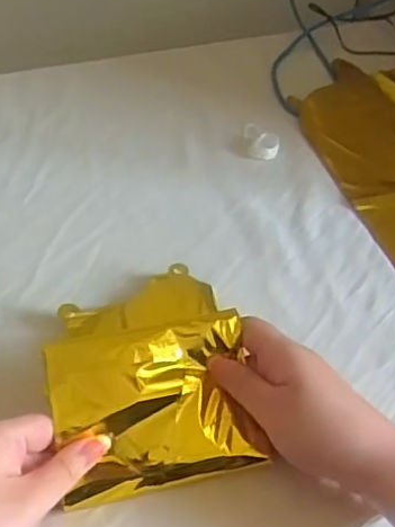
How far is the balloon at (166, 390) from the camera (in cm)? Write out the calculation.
Edges: (173, 264), (219, 473)
True span ≈ 14.4 cm
Apparent span = sqrt((219 - 173)^2 + (473 - 264)^2) = 214 px
Focal length ≈ 660 px
Distance from the camera = focal length * true span / apparent span = 660 * 14.4 / 214 = 44.4 cm
